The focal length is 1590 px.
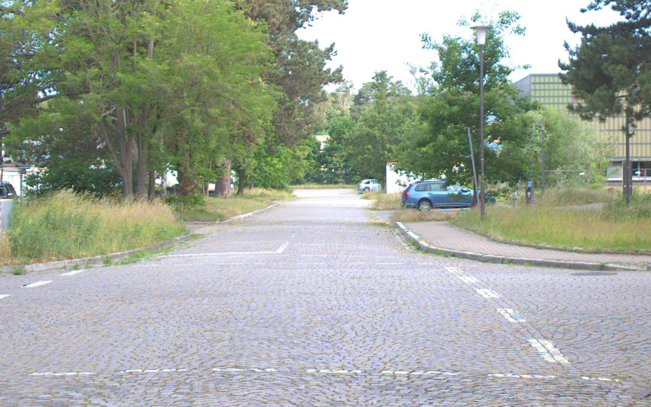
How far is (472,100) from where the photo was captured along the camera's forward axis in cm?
5424

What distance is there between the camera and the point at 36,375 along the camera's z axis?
12218 millimetres

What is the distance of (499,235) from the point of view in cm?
3708

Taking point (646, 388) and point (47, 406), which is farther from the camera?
point (646, 388)

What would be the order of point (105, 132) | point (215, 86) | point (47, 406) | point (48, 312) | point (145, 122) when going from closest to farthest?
1. point (47, 406)
2. point (48, 312)
3. point (215, 86)
4. point (145, 122)
5. point (105, 132)

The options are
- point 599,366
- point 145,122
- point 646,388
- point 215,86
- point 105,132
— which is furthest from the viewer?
point 105,132

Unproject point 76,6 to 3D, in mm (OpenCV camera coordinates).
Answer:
(-9320, -7318, 59754)

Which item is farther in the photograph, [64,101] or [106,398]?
[64,101]

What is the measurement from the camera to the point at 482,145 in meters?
52.9

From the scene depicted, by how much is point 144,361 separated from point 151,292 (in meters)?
7.94

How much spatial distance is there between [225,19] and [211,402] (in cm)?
4702

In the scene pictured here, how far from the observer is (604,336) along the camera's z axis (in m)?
14.9

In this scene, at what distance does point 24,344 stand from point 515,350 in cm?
445

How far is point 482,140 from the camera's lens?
53.1 m

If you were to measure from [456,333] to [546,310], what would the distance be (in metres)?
2.69

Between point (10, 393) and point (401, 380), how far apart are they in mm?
2861

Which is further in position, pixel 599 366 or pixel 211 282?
pixel 211 282

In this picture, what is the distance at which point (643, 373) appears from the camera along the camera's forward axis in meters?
12.7

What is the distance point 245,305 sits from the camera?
59.5ft

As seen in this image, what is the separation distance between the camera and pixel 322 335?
14.8 m

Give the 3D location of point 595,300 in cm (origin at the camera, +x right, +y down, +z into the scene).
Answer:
(321, 115, 1878)

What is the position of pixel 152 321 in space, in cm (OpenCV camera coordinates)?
(-179, 122, 1645)

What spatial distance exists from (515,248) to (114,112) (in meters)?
29.3
